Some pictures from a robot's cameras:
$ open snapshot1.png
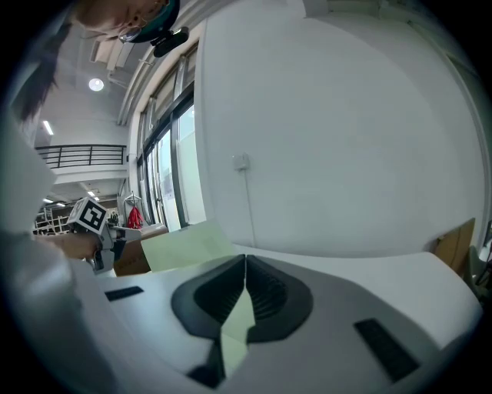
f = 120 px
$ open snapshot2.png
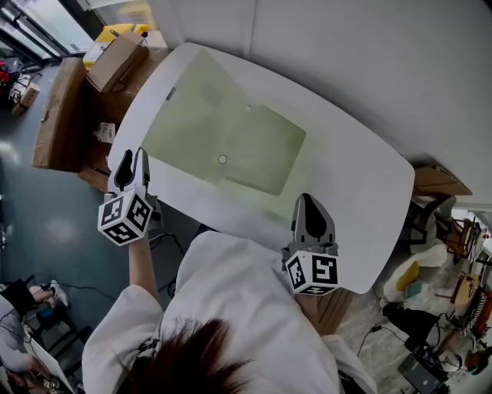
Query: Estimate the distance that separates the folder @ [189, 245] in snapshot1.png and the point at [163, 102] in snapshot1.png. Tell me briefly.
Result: Approximately 3331 millimeters.
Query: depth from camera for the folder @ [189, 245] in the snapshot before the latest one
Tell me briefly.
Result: About 370 millimeters from the camera.
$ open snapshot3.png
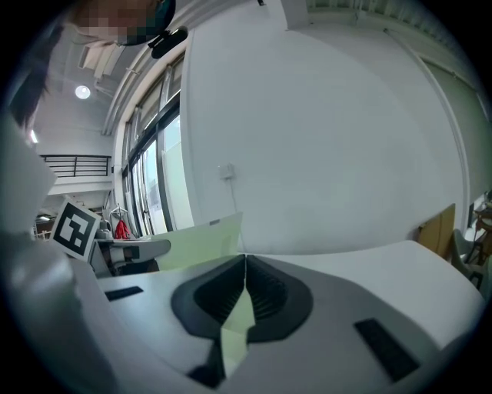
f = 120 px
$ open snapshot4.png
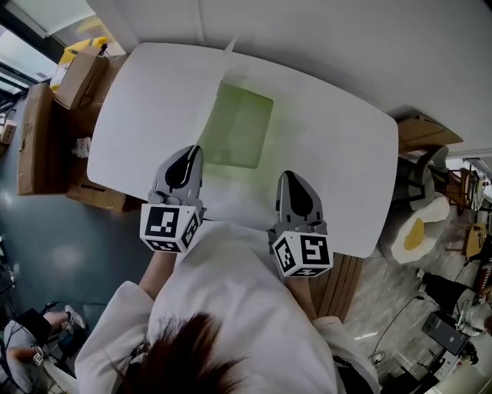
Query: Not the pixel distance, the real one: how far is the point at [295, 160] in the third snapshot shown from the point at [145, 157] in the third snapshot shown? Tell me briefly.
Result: Around 2667 millimeters.
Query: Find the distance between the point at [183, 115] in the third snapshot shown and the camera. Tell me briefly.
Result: About 811 millimeters.
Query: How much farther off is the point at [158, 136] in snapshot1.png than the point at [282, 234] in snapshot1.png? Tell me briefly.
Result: About 1315 millimeters further away.
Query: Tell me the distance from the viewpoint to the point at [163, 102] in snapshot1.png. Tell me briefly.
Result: Estimated at 1883 millimeters.
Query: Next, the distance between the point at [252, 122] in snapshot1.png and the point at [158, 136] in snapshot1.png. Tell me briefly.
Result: That's roughly 2459 millimeters.
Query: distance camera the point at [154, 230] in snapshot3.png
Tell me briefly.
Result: Approximately 1762 millimeters.
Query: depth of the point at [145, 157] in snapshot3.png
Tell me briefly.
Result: 1785 millimeters or so.
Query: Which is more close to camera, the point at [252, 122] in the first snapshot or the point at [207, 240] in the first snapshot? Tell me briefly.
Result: It looks like the point at [207, 240] in the first snapshot is nearer.
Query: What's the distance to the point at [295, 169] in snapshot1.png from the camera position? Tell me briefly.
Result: 511 millimeters.
